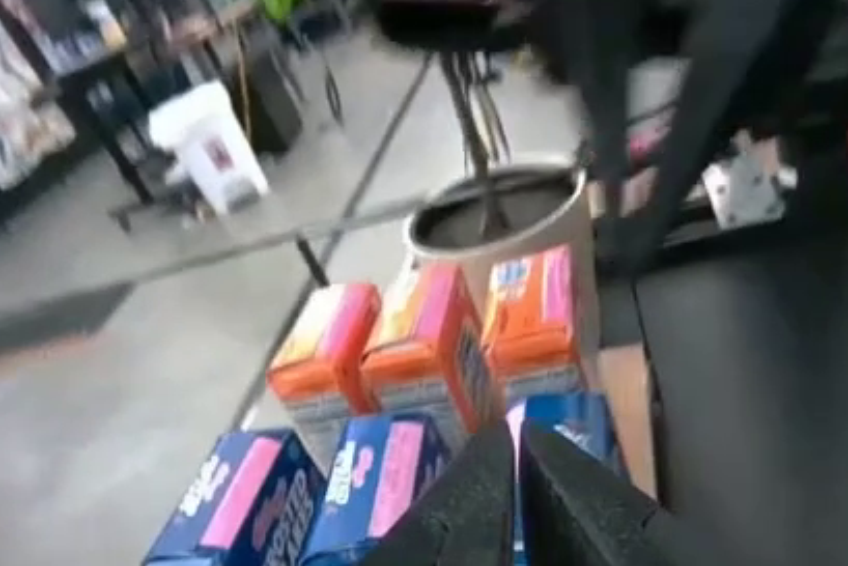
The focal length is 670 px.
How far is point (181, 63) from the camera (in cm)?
413.5
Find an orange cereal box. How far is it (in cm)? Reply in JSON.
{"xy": [533, 349], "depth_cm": 29.2}
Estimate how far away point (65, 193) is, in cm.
543.7
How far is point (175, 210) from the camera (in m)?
4.240
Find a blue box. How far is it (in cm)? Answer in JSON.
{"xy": [575, 411], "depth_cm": 23.9}
